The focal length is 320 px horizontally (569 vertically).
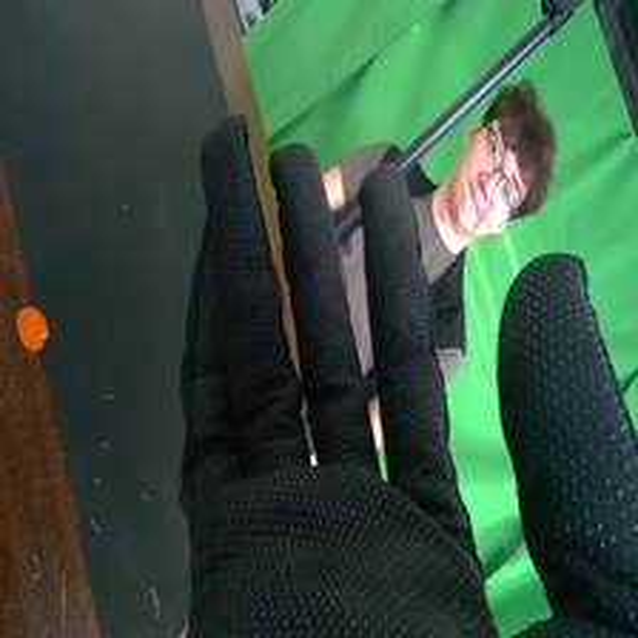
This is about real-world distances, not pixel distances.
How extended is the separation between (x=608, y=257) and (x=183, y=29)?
1514 mm

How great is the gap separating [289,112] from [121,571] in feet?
4.488

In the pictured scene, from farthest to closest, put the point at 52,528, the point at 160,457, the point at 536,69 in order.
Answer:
the point at 536,69 → the point at 160,457 → the point at 52,528

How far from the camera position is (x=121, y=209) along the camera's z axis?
0.236 metres

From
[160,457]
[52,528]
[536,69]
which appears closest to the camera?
[52,528]

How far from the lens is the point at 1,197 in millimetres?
170

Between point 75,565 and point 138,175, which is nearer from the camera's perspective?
point 75,565

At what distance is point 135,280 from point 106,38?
0.136 meters

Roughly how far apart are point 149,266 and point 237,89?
333mm

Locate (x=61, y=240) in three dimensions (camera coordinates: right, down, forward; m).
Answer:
(-0.156, -0.026, 0.191)

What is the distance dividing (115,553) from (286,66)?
133.5cm

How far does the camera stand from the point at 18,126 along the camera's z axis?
0.187 metres

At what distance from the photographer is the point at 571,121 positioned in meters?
1.248

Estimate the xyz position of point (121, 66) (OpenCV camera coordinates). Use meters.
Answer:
(-0.175, -0.122, 0.277)

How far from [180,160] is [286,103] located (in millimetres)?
1164

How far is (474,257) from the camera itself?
1359 mm

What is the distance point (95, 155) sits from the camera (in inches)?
9.00

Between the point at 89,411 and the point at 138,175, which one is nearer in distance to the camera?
the point at 89,411

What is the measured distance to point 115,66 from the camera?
0.890ft

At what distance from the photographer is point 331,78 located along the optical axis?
1.348 meters

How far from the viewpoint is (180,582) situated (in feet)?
0.645

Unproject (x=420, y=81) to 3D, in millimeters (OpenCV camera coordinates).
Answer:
(410, -556, 1343)

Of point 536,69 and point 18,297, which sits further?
point 536,69
